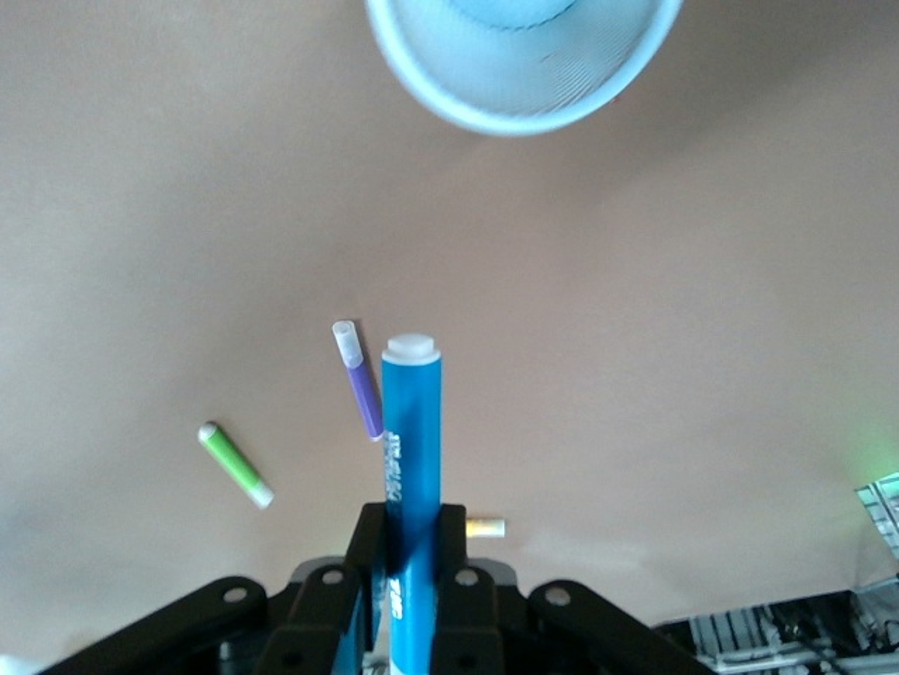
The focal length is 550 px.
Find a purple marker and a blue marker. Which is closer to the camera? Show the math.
Purple marker: at (344, 331), depth ≈ 38.9 cm
Blue marker: at (410, 359), depth ≈ 13.6 cm
Depths: 13.6 < 38.9
Answer: blue marker
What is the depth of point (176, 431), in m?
0.50
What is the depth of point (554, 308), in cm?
37.2
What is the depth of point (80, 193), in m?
0.32
